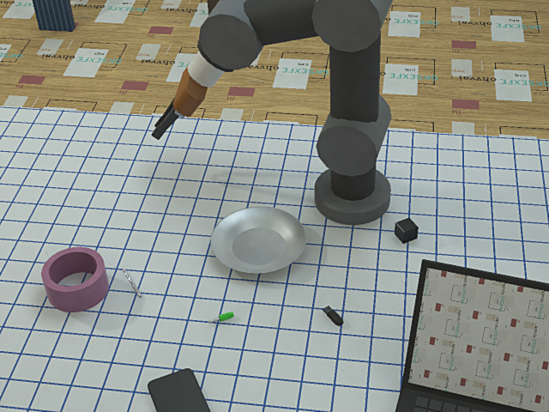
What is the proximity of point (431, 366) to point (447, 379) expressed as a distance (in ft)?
0.090

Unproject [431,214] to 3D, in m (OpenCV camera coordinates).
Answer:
(0.275, 0.014, 1.518)

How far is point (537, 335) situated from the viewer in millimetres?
1157

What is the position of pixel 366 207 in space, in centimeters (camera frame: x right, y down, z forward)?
(15.7, 0.2, 148.4)

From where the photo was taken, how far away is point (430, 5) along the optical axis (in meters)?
3.271

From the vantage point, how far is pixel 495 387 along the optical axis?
1192 millimetres

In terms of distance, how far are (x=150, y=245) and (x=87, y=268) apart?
0.115 meters

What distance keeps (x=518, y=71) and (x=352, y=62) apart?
1764mm

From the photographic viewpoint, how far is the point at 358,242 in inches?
57.91

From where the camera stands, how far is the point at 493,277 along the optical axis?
3.792 feet

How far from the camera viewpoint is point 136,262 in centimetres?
145.3

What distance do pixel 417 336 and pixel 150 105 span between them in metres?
1.817

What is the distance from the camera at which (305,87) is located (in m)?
2.887

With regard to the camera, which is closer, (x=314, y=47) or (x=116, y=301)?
(x=116, y=301)

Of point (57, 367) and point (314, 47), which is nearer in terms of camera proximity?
point (57, 367)

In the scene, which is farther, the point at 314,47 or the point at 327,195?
the point at 314,47

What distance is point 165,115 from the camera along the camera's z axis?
157.9cm

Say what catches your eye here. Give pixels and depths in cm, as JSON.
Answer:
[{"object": "plate", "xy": [258, 239], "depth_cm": 147.8}]
